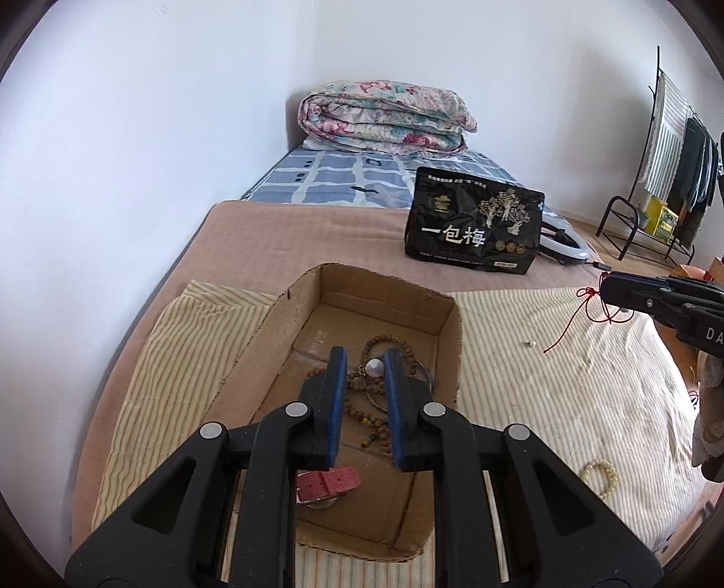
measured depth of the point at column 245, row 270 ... 39.2 centimeters
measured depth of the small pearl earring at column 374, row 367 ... 12.3 centimeters
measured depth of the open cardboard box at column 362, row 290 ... 32.1 centimeters
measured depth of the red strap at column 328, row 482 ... 14.5 centimeters
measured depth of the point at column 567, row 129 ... 128.0 centimeters
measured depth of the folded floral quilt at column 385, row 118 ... 97.6 centimeters
